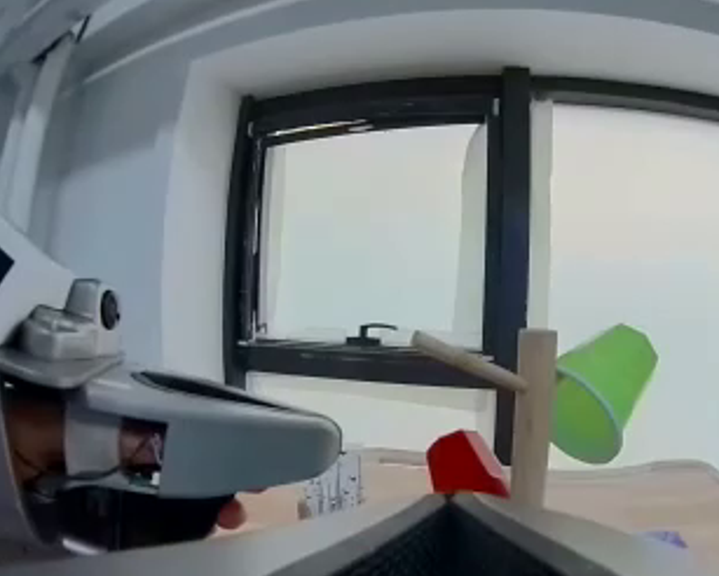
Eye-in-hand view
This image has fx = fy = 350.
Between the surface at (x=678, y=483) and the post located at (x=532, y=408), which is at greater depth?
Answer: The surface at (x=678, y=483)
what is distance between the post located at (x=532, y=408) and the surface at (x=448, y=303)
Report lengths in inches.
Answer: 36 in
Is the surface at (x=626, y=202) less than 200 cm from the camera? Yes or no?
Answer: Yes
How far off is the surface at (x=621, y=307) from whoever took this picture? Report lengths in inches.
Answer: 34 in
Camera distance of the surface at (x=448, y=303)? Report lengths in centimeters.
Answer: 106 cm
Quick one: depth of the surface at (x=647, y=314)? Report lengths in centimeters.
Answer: 83 cm
